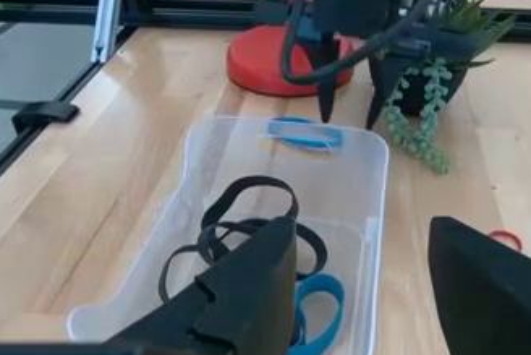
### Sharing only one half of the picture, right or left, which half would mostly show the green artificial plant seen at (460, 17)?
Right

### With x growing to the right, is centre_x minus the green artificial plant seen at (460, 17)'s x greater than zero?
No

